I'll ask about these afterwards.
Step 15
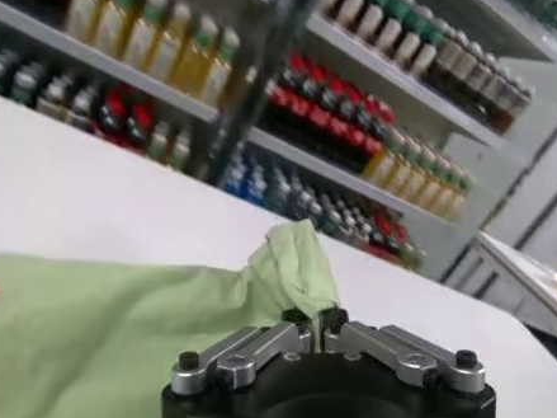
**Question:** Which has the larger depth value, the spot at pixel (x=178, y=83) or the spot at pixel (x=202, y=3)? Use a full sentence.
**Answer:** In this photo, of the spot at pixel (x=178, y=83) and the spot at pixel (x=202, y=3), the more distant one is the spot at pixel (x=202, y=3).

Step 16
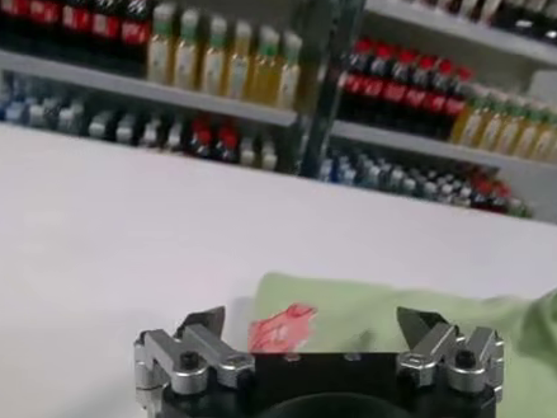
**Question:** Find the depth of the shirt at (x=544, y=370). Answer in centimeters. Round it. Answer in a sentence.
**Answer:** The distance from the camera to the shirt at (x=544, y=370) comes out to 26 centimetres.

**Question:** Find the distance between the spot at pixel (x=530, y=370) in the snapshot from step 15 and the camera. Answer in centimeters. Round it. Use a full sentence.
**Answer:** The distance between the lens and the spot at pixel (x=530, y=370) in the snapshot from step 15 is 58 centimetres.

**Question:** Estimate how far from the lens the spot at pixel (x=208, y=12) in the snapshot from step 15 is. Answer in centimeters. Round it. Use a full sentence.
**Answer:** The spot at pixel (x=208, y=12) in the snapshot from step 15 is at a depth of 137 centimetres.

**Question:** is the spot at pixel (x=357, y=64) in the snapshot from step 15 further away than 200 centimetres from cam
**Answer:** no

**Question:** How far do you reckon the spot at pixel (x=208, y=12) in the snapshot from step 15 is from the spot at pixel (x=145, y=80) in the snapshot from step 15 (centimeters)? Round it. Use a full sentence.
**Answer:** A string stretched from the spot at pixel (x=208, y=12) in the snapshot from step 15 to the spot at pixel (x=145, y=80) in the snapshot from step 15 would measure 41 centimetres.

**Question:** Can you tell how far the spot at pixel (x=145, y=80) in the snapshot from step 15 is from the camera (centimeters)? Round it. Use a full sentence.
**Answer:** The camera depth at the spot at pixel (x=145, y=80) in the snapshot from step 15 is 112 centimetres.

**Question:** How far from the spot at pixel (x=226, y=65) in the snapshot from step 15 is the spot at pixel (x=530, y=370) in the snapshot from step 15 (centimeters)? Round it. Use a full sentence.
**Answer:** In the real scene, the spot at pixel (x=530, y=370) in the snapshot from step 15 and the spot at pixel (x=226, y=65) in the snapshot from step 15 are separated by 101 centimetres, point to point.

